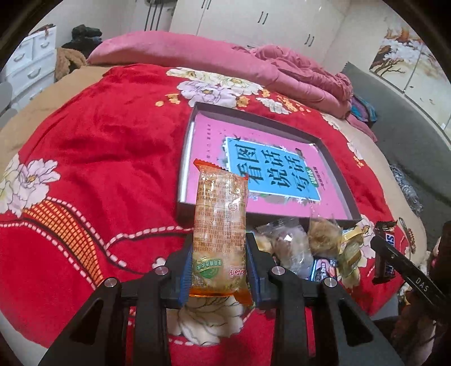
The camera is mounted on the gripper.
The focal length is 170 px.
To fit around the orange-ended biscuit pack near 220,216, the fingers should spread 1.3 inches.
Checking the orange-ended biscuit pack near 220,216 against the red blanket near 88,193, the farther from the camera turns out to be the red blanket.
